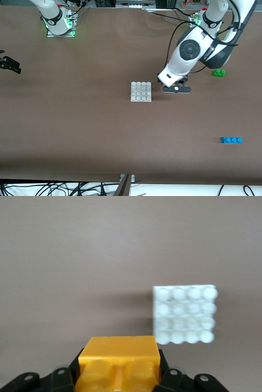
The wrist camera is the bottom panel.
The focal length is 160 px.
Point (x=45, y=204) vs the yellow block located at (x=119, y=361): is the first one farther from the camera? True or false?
True.
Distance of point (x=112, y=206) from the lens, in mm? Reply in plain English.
In camera coordinates, point (x=112, y=206) has a depth of 303 millimeters.
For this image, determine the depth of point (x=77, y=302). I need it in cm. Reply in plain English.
The estimated depth of point (x=77, y=302) from the camera is 33.9 centimeters.
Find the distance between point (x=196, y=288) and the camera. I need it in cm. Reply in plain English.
From where the picture was taken, point (x=196, y=288) is about 32.3 centimeters away.
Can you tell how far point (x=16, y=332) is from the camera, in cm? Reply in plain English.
The distance from the camera to point (x=16, y=332) is 34.9 centimeters.
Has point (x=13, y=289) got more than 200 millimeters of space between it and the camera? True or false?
True.
